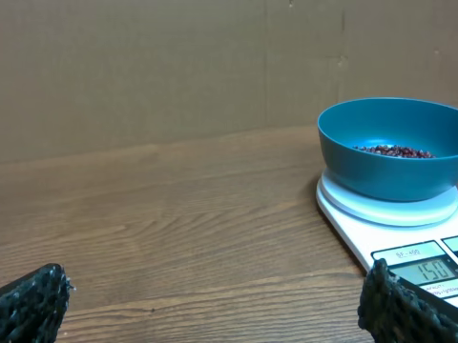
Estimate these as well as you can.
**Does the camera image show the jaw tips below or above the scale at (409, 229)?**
below

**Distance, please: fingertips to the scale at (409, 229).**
28.8 centimeters

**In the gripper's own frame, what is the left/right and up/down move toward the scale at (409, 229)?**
right: 19.1 centimeters / down: 11.5 centimeters

